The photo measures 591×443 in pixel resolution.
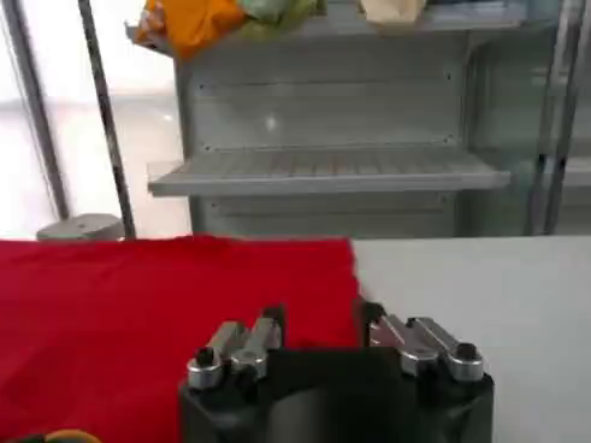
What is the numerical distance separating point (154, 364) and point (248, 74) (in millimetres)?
1145

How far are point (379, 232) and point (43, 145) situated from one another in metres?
1.401

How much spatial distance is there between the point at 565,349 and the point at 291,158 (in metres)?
1.011

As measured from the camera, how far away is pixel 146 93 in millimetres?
1530

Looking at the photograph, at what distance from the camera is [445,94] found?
1.229 metres

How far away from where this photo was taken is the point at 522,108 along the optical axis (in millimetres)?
915

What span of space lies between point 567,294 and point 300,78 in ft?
3.555

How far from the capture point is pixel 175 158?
1.581 metres

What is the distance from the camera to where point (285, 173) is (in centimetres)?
105.7

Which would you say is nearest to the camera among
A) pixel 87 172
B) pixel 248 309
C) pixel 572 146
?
pixel 248 309

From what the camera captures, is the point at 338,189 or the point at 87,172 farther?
the point at 87,172

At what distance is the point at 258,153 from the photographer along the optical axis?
1289 millimetres

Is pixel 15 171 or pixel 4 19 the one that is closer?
pixel 4 19

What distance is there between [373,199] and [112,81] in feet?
3.540

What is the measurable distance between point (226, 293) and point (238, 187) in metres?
0.682

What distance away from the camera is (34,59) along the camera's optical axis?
157.5cm

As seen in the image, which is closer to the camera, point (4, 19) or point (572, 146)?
point (572, 146)

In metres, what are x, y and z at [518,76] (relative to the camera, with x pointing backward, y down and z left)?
(-0.939, -0.350, -0.539)

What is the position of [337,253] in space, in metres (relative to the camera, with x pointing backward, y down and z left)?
(-0.422, 0.034, -0.045)

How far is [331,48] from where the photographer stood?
3.995ft

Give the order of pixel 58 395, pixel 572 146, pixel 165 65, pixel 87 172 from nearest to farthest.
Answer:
pixel 58 395
pixel 572 146
pixel 165 65
pixel 87 172

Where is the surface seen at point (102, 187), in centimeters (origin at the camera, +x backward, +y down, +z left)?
(-170.8, -14.3, 80.7)

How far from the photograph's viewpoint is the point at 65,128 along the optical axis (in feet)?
5.415
